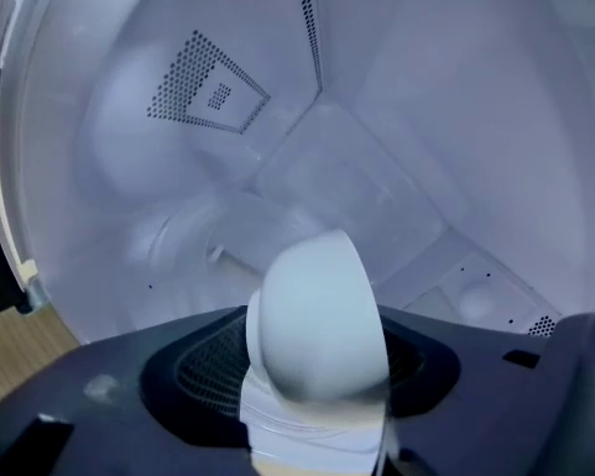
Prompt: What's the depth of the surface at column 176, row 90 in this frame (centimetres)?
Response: 7.2

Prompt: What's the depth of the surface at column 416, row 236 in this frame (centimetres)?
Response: 24.8

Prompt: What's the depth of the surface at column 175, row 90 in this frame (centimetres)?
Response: 7.2

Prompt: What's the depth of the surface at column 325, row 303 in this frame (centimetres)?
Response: 6.8

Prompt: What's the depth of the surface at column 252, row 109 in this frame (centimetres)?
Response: 14.7

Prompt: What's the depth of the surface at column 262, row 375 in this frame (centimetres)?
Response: 7.8

